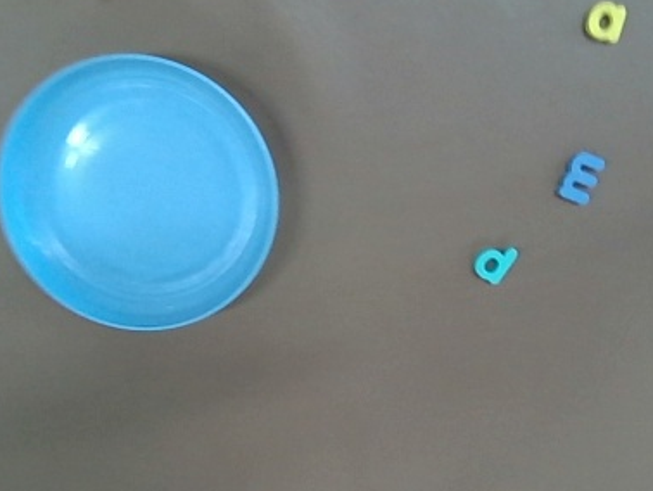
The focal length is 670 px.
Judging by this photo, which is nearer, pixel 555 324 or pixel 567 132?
pixel 567 132

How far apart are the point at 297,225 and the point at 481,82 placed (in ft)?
0.56

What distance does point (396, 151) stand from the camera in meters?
0.50

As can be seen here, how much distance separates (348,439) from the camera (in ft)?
1.81

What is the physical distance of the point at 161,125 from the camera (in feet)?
1.59

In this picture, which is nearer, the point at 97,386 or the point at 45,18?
the point at 45,18

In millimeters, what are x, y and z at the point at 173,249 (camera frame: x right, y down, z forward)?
(-115, 3, 506)

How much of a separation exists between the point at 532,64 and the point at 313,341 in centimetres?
26.5

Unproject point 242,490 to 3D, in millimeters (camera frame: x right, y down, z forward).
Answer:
(-71, 206, 560)

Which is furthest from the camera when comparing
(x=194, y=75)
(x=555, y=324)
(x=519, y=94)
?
(x=555, y=324)

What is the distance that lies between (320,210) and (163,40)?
0.16 metres

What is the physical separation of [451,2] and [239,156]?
18.6 centimetres

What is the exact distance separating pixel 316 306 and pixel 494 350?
0.15 metres

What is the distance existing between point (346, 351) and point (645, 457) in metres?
0.28

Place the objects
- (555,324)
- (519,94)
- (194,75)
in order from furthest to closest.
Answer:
(555,324) → (519,94) → (194,75)

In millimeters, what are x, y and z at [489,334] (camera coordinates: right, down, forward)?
(131, 71, 532)

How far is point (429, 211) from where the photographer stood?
0.51 meters

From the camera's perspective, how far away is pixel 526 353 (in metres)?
0.54

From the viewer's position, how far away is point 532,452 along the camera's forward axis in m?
0.56

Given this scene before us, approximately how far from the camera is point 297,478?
0.56m

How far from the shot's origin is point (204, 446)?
55.0 centimetres

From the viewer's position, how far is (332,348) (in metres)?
0.53

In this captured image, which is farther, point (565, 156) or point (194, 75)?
point (565, 156)
